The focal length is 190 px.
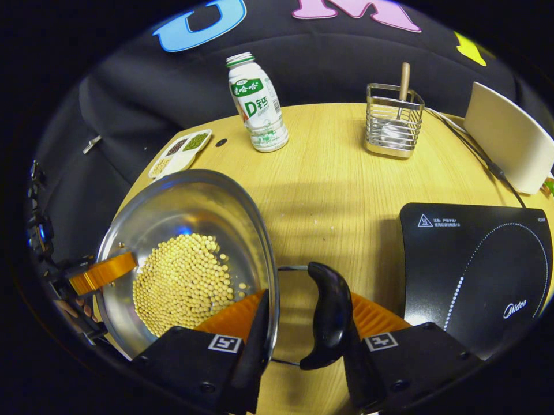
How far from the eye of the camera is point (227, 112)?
56.6 centimetres

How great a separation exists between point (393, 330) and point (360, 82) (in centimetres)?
60.9

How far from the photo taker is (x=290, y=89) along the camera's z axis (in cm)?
45.5

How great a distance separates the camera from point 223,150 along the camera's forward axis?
1.172ft

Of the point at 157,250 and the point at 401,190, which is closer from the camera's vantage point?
the point at 401,190

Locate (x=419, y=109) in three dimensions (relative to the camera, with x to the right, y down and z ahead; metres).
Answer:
(0.164, -0.139, 0.142)

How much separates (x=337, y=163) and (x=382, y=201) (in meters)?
0.091

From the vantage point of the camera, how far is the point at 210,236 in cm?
21.6

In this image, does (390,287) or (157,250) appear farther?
(157,250)

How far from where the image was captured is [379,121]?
0.194 m

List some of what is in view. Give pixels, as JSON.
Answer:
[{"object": "induction cooktop", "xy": [479, 270]}]

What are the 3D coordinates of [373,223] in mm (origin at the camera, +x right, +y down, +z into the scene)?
(102, 20, 177)

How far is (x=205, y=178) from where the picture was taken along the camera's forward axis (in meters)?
0.185

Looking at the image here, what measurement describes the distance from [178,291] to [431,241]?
26.9 centimetres

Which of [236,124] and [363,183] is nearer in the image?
[363,183]

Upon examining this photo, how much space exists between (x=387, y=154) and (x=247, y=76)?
0.234m

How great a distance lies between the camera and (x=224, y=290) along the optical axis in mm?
173

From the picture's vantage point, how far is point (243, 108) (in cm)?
23.3
